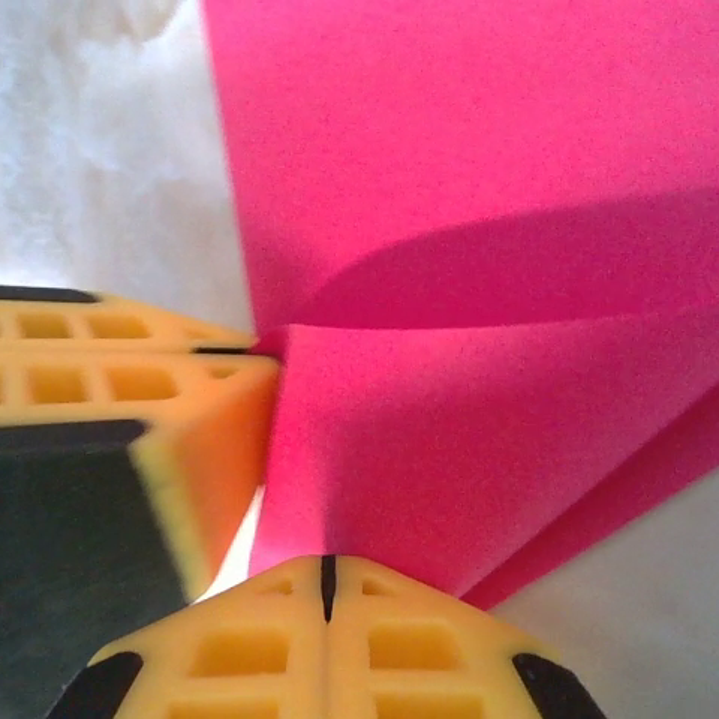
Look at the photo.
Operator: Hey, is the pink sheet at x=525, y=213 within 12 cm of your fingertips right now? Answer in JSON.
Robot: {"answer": true}
